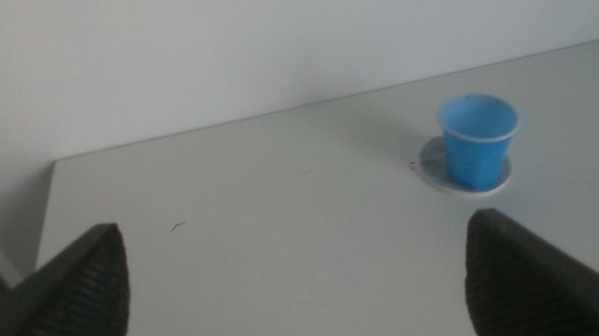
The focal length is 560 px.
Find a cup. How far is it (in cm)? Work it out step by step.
Position in the image: (478, 120)
Edges: (474, 94), (490, 189)
Apparent span = √((490 − 474)² + (189 − 94)²) = 96 px
Physical span ≈ 9.5 cm
Depth = focal length × physical span / apparent span = 560 × 9.5 / 96 = 55.4 cm
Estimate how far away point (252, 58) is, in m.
0.649
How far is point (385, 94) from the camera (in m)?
0.704
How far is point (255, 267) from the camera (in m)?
0.524
